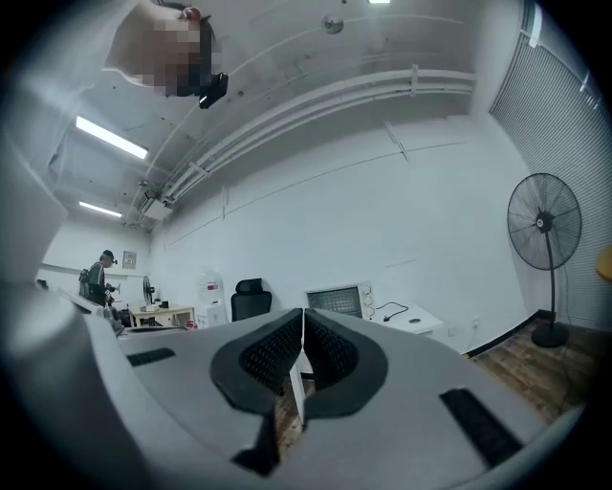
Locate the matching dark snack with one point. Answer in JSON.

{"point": null}

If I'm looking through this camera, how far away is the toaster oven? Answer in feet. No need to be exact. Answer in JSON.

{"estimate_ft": 3}

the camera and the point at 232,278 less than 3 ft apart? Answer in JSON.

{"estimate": false}

